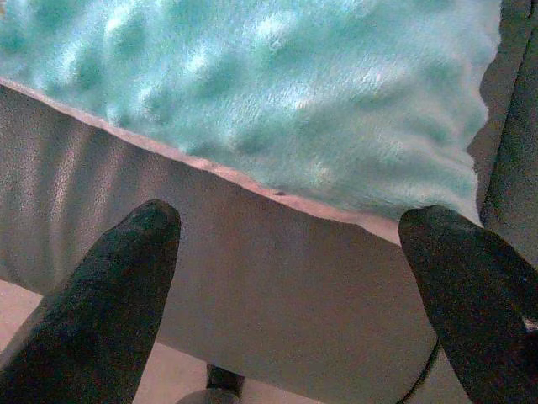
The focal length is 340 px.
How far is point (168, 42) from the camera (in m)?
0.091
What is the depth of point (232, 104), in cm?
8.8
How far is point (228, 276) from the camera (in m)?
0.161
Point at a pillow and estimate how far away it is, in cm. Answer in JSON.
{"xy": [277, 93], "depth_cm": 8.3}
